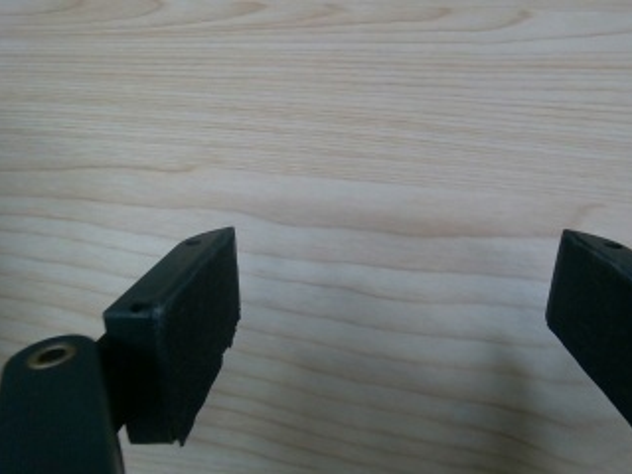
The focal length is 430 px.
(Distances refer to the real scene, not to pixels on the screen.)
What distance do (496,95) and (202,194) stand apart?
0.369 feet

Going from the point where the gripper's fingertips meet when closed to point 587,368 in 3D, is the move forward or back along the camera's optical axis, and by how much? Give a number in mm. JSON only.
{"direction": "back", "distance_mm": 29}

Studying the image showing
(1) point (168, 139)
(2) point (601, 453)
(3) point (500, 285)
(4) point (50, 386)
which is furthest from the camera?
(1) point (168, 139)

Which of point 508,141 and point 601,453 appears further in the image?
point 508,141

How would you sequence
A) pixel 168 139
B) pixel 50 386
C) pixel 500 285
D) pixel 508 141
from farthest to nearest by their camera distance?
1. pixel 168 139
2. pixel 508 141
3. pixel 500 285
4. pixel 50 386

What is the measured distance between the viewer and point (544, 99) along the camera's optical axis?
150 mm

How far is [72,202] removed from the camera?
0.514 ft

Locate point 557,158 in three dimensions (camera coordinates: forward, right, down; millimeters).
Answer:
(137, 81, -26)

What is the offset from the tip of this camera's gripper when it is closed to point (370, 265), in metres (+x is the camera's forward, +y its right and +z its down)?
(0.017, -0.002, 0.002)

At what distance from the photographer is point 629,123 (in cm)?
14.0

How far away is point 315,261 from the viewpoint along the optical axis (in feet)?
0.433

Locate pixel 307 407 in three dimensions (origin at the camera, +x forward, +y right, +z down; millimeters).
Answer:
(112, -2, 44)

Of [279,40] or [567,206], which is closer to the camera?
[567,206]

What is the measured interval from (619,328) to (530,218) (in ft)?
0.204

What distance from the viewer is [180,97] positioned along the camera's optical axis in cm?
17.6

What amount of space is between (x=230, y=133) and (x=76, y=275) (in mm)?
70

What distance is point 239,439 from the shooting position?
0.111m

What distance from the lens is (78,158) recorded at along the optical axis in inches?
6.56

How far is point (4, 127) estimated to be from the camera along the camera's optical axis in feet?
0.594

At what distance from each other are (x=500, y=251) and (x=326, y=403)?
0.067m

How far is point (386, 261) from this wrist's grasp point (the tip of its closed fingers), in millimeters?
18

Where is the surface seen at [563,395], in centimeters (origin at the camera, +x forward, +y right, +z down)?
(10.4, 6.3, 4.0)

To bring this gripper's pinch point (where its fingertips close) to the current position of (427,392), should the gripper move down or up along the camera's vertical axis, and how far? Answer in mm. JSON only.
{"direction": "down", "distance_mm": 34}

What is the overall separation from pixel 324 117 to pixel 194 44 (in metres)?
0.076

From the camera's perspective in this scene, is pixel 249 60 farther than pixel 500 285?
Yes

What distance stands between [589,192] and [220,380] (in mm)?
126

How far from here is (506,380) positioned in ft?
0.353
